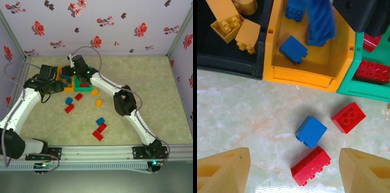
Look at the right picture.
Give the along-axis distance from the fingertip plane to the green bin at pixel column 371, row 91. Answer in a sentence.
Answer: Moving straight along its axis, the tool tip reaches the level of the green bin at pixel column 371, row 91 after 16.3 cm.
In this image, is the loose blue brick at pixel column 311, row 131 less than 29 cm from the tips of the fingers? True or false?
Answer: True
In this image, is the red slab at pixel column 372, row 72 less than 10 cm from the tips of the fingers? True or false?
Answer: False
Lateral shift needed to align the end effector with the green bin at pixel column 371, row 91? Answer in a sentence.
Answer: Compared with the fingertips, the green bin at pixel column 371, row 91 sits off to the side by 12.5 cm right.
